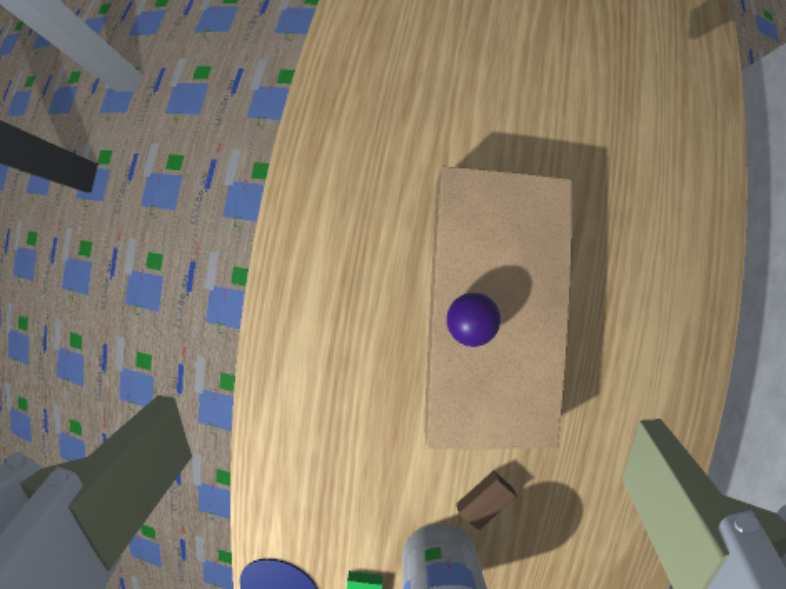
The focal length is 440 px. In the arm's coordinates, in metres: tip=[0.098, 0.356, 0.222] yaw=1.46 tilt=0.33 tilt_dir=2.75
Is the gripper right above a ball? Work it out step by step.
Ball: at (473, 319)
Where the gripper would land: (403, 333)
Gap right in the image ≈ 0.048 m
Gap up in the image ≈ 0.019 m
Image right, in the arm's axes = (cos(yaw), sin(yaw)) = (cos(1.46), sin(1.46)) = (0.111, 0.994)
Image up, in the arm's axes = (-sin(yaw), cos(yaw)) = (-0.994, 0.111)
Move = gap right × image right + gap up × image up = 0.048 × (0.111, 0.994) + 0.019 × (-0.994, 0.111) = (-0.014, 0.050) m
New position = tip + move = (0.098, 0.356) + (-0.014, 0.050) = (0.084, 0.406) m
Distance to move = √((-0.014)² + 0.050²) = 0.052 m
Lined up (within 0.02 m)? 0.052 ≥ 0.02, so no
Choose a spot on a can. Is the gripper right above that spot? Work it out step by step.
Can: at (444, 588)
Where the gripper would land: (403, 333)
Gap right in the image ≈ 0.032 m
Gap up in the image ≈ -0.193 m
Image right, in the arm's axes = (cos(yaw), sin(yaw)) = (cos(1.46), sin(1.46)) = (0.111, 0.994)
Image up, in the arm's axes = (-sin(yaw), cos(yaw)) = (-0.994, 0.111)
Move = gap right × image right + gap up × image up = 0.032 × (0.111, 0.994) + (-0.193) × (-0.994, 0.111) = (0.195, 0.010) m
New position = tip + move = (0.098, 0.356) + (0.195, 0.010) = (0.293, 0.366) m
Distance to move = √(0.195² + 0.010²) = 0.195 m
Lined up (within 0.02 m)? 0.195 ≥ 0.02, so no
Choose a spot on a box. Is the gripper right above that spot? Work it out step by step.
Box: at (529, 286)
Where the gripper would land: (403, 333)
Gap right in the image ≈ 0.099 m
Gap up in the image ≈ 0.044 m
Image right, in the arm's axes = (cos(yaw), sin(yaw)) = (cos(1.46), sin(1.46)) = (0.111, 0.994)
Image up, in the arm's axes = (-sin(yaw), cos(yaw)) = (-0.994, 0.111)
Move = gap right × image right + gap up × image up = 0.099 × (0.111, 0.994) + 0.044 × (-0.994, 0.111) = (-0.033, 0.103) m
New position = tip + move = (0.098, 0.356) + (-0.033, 0.103) = (0.065, 0.459) m
Distance to move = √((-0.033)² + 0.103²) = 0.108 m
Lined up (within 0.02 m)? 0.108 ≥ 0.02, so no
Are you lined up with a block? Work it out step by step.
Block: at (486, 499)
Where the gripper would land: (403, 333)
Gap right in the image ≈ 0.077 m
Gap up in the image ≈ -0.153 m
Image right, in the arm's axes = (cos(yaw), sin(yaw)) = (cos(1.46), sin(1.46)) = (0.111, 0.994)
Image up, in the arm's axes = (-sin(yaw), cos(yaw)) = (-0.994, 0.111)
Move = gap right × image right + gap up × image up = 0.077 × (0.111, 0.994) + (-0.153) × (-0.994, 0.111) = (0.161, 0.060) m
New position = tip + move = (0.098, 0.356) + (0.161, 0.060) = (0.259, 0.416) m
Distance to move = √(0.161² + 0.060²) = 0.172 m
Lined up (within 0.02 m)? 0.172 ≥ 0.02, so no
